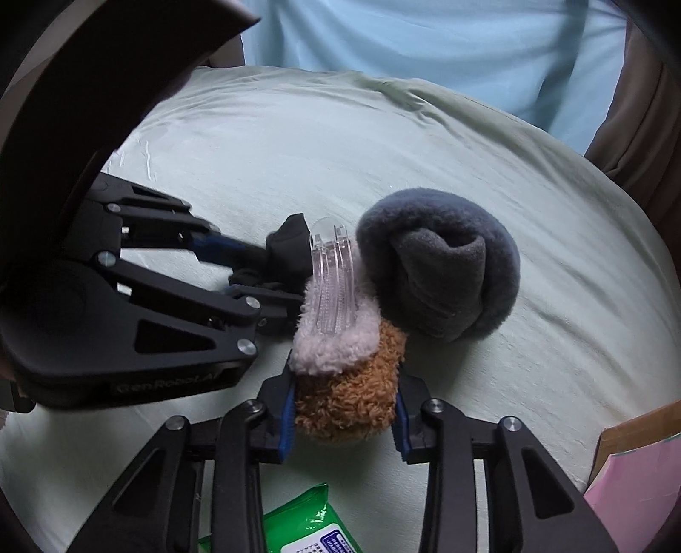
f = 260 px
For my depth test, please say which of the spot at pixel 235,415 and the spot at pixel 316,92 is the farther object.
spot at pixel 316,92
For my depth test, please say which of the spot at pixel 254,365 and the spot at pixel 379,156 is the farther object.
spot at pixel 379,156
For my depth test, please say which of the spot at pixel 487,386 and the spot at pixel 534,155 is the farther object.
spot at pixel 534,155
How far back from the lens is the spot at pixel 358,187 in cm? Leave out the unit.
21.2
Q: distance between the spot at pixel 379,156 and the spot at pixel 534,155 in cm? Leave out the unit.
27.2
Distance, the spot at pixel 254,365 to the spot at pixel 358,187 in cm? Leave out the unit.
16.3
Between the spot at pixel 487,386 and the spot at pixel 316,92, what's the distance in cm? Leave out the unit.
47.5
